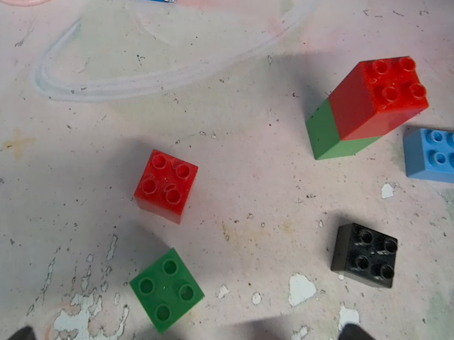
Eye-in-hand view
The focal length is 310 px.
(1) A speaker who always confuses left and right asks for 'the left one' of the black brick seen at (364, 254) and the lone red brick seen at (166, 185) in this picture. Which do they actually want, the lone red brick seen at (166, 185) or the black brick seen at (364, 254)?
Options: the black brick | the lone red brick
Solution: the black brick
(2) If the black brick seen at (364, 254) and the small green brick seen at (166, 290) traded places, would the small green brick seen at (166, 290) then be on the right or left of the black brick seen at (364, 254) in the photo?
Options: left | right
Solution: right
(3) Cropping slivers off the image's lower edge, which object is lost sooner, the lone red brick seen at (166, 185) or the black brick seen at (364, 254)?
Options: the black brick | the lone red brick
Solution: the black brick
